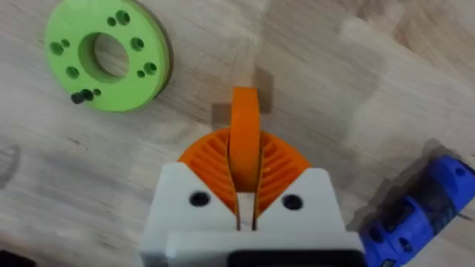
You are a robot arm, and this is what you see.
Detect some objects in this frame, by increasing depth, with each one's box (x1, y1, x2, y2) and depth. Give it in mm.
green plastic ring: [45, 0, 170, 111]; 198 mm
black screw: [71, 89, 94, 105]; 212 mm
blue power tool: [360, 156, 475, 267]; 252 mm

